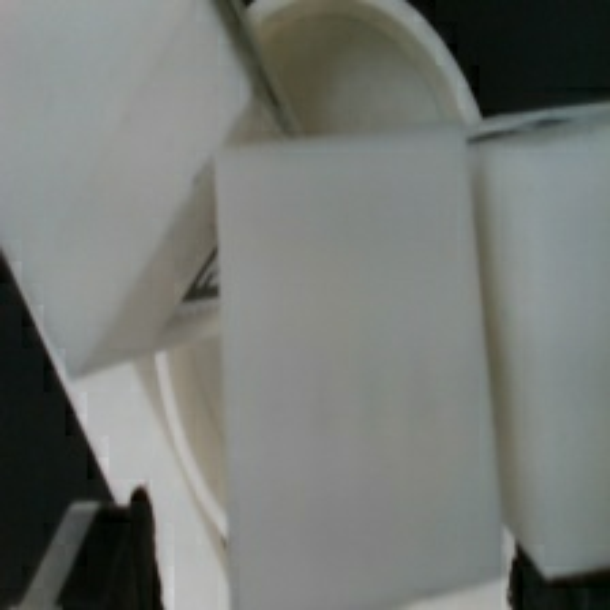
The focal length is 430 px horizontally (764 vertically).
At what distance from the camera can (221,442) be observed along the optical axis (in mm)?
146

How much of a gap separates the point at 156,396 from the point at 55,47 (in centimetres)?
8.2

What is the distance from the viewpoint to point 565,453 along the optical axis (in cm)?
6.1

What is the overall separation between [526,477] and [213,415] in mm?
103

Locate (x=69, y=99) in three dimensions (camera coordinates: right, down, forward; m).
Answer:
(-0.031, -0.015, 0.056)

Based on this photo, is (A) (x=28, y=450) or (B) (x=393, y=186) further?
(A) (x=28, y=450)

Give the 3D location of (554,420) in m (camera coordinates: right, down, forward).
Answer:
(0.035, 0.010, 0.061)

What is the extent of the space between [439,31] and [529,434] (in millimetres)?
96

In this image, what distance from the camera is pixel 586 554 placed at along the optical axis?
0.203 ft

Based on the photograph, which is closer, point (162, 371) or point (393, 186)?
point (393, 186)

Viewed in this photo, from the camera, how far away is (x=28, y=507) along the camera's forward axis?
0.541 feet

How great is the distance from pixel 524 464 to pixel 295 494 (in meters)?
0.036

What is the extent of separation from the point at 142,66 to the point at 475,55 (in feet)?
0.377

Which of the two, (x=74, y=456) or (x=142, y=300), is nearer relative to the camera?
(x=142, y=300)

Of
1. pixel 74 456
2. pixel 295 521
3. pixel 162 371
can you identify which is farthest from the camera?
pixel 74 456

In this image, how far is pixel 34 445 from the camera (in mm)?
161

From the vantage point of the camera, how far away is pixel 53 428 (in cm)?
16.0

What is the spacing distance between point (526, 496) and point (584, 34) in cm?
11.0

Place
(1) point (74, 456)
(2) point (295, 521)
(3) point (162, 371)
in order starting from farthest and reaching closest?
(1) point (74, 456)
(3) point (162, 371)
(2) point (295, 521)

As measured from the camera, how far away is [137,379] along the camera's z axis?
0.412 feet

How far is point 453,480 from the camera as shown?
0.056 metres

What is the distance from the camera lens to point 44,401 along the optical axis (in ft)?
0.520

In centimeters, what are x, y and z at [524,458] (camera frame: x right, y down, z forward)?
(3.3, 1.4, 6.5)
